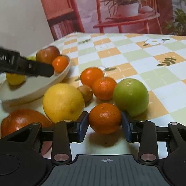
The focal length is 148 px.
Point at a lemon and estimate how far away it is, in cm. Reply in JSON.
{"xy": [63, 102], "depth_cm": 17.1}
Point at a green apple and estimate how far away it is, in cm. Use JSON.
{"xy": [131, 97], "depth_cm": 16.3}
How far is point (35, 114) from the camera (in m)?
0.156
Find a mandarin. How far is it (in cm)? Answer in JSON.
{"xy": [105, 118], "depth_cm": 12.9}
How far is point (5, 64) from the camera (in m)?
0.124
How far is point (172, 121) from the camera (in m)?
0.161
